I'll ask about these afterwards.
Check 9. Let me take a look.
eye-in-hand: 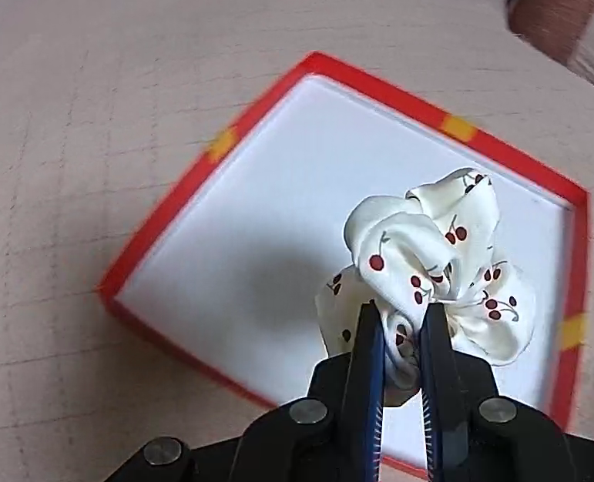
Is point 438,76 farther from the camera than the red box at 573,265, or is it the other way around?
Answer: point 438,76
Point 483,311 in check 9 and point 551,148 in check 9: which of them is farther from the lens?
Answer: point 551,148 in check 9
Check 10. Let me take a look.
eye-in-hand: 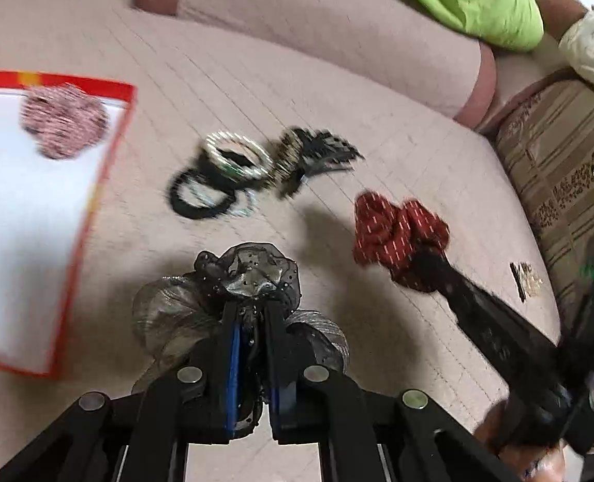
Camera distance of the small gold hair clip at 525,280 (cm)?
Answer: 42.5
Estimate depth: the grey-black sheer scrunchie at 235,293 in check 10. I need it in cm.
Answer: 13.9
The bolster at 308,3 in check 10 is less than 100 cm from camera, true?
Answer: Yep
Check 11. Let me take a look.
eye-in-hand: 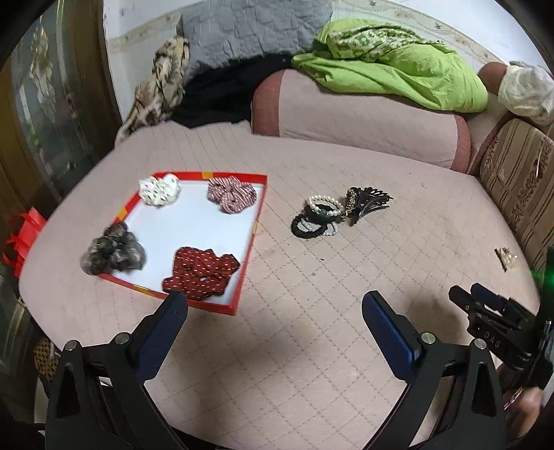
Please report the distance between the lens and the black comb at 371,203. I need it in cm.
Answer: 35.0
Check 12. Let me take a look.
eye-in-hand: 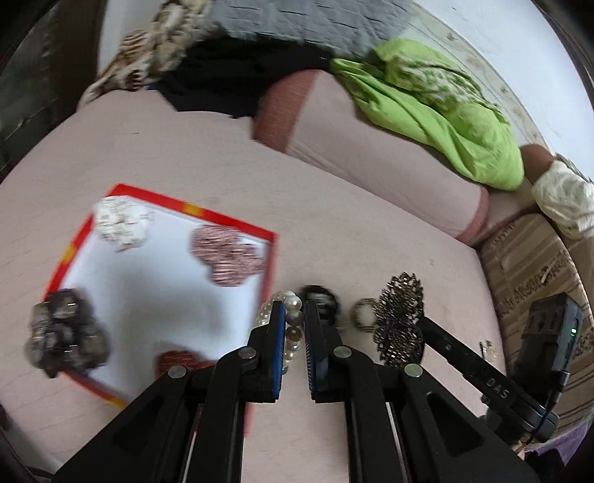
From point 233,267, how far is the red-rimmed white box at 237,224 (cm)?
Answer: 7.3
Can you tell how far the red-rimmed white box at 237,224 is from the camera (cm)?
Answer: 30.6
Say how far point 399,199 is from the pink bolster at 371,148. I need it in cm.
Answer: 16.8
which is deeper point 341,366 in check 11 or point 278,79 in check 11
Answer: point 278,79 in check 11
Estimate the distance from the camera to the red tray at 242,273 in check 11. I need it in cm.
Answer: 26.6
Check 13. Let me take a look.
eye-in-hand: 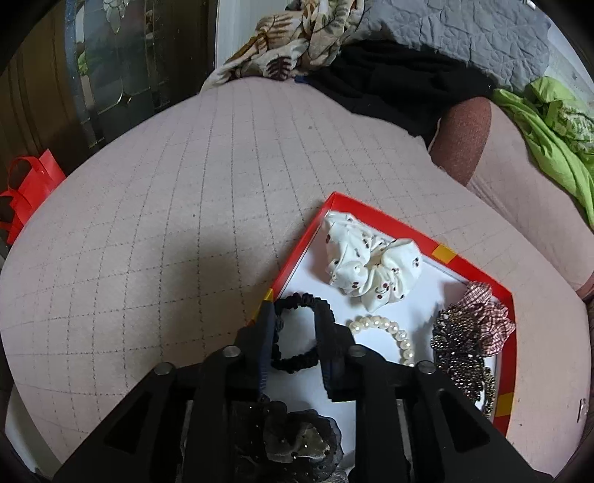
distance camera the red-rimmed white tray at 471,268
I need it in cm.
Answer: 19.5
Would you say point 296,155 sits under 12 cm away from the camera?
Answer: Nope
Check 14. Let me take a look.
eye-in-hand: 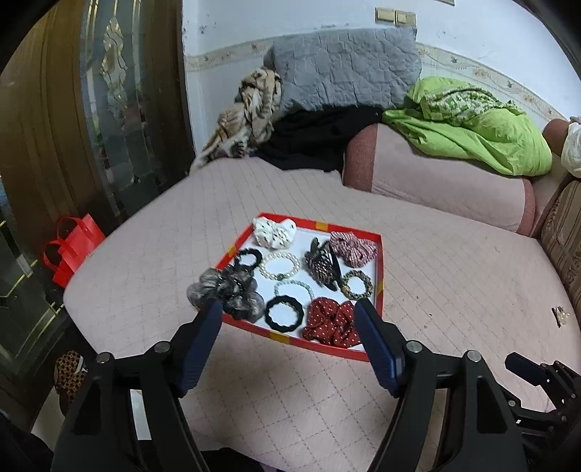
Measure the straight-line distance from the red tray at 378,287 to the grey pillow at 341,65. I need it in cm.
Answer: 74.7
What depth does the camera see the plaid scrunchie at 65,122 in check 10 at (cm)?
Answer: 19.2
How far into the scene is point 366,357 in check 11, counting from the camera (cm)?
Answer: 20.3
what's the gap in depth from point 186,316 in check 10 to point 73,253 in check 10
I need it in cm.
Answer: 4.3
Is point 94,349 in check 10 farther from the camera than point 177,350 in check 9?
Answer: Nope
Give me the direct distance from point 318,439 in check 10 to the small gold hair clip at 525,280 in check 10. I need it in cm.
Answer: 51.7
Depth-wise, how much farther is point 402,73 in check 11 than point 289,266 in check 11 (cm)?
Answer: 12.8
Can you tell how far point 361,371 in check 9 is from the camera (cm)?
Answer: 9.1
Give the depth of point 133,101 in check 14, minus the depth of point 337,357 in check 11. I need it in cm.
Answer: 45.5
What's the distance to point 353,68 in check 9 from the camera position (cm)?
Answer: 37.0
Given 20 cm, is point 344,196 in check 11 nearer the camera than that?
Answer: Nope
